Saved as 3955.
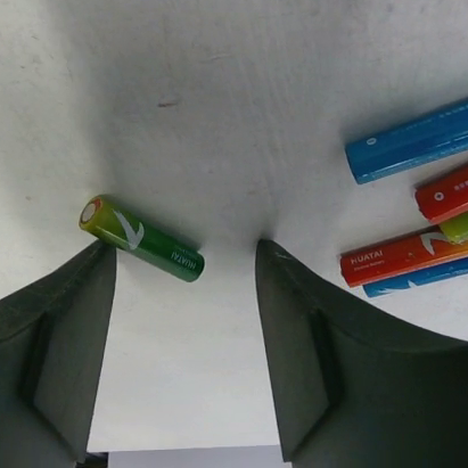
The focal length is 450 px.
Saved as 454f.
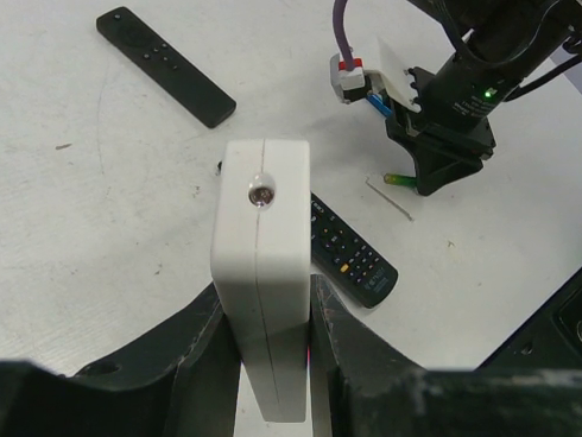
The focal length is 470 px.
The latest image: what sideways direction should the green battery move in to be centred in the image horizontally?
left
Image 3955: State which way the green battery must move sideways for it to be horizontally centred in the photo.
right
